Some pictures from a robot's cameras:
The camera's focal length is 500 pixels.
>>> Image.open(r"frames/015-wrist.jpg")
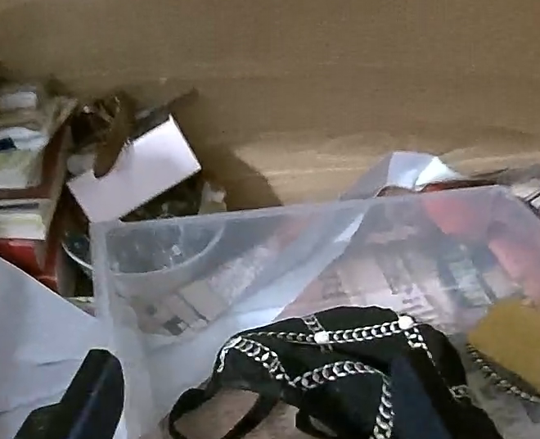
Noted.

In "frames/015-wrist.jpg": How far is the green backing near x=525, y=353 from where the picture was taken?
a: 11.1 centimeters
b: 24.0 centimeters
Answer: b: 24.0 centimeters
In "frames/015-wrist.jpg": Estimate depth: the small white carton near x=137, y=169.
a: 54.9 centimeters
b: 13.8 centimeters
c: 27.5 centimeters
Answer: c: 27.5 centimeters
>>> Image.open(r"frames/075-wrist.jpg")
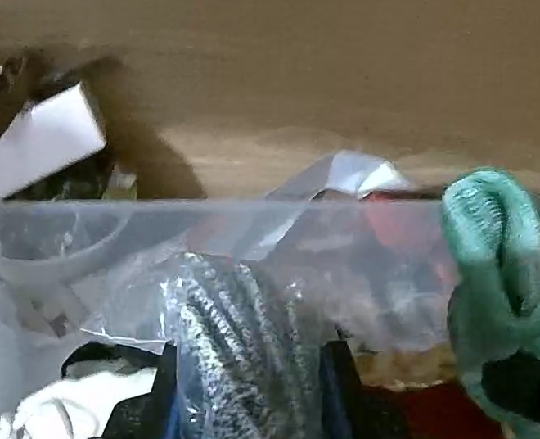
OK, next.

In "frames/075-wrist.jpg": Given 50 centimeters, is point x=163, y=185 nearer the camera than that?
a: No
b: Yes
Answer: b: Yes
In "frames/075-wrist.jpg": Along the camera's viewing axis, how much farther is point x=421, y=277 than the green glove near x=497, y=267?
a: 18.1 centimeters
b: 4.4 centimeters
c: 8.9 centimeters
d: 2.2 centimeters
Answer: a: 18.1 centimeters
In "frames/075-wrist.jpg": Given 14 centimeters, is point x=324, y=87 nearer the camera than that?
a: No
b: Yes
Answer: a: No
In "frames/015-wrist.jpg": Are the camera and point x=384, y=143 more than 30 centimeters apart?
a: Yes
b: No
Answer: a: Yes
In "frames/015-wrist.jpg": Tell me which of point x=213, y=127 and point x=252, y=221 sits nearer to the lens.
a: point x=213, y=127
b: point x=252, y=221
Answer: b: point x=252, y=221
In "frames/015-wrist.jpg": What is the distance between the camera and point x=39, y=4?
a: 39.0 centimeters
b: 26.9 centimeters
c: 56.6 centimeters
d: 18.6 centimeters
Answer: b: 26.9 centimeters
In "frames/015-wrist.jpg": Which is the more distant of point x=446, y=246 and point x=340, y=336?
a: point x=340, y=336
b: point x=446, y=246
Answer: b: point x=446, y=246
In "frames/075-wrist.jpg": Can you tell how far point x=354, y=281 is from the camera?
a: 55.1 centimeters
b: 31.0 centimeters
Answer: b: 31.0 centimeters
